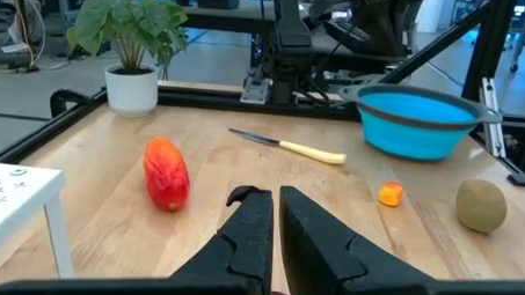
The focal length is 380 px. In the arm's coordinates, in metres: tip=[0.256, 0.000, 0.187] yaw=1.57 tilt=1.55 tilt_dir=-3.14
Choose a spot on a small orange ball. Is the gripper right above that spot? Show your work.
Small orange ball: at (391, 192)
Spot straight below the gripper: below the image
Gap right in the image ≈ 0.187 m
Gap up in the image ≈ 0.313 m
Image right, in the arm's axes = (cos(yaw), sin(yaw)) = (cos(1.57), sin(1.57)) = (0.001, 1.000)
Image up, in the arm's axes = (-sin(yaw), cos(yaw)) = (-1.000, 0.001)
Move = gap right × image right + gap up × image up = 0.187 × (0.001, 1.000) + 0.313 × (-1.000, 0.001) = (-0.313, 0.187) m
New position = tip + move = (0.256, 0.000) + (-0.313, 0.187) = (-0.057, 0.187) m
Distance to move = √((-0.313)² + 0.187²) = 0.365 m
Lined up (within 0.02 m)? 0.365 ≥ 0.02, so no
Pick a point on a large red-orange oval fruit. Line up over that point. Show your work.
Large red-orange oval fruit: at (167, 175)
Spot straight below the gripper: below the image
Gap right in the image ≈ -0.084 m
Gap up in the image ≈ 0.284 m
Image right, in the arm's axes = (cos(yaw), sin(yaw)) = (cos(1.57), sin(1.57)) = (0.001, 1.000)
Image up, in the arm's axes = (-sin(yaw), cos(yaw)) = (-1.000, 0.001)
Move = gap right × image right + gap up × image up = -0.084 × (0.001, 1.000) + 0.284 × (-1.000, 0.001) = (-0.284, -0.084) m
New position = tip + move = (0.256, 0.000) + (-0.284, -0.084) = (-0.028, -0.084) m
Distance to move = √((-0.284)² + (-0.084)²) = 0.296 m
Lined up before the move (within 0.02 m)? 0.296 ≥ 0.02, so no
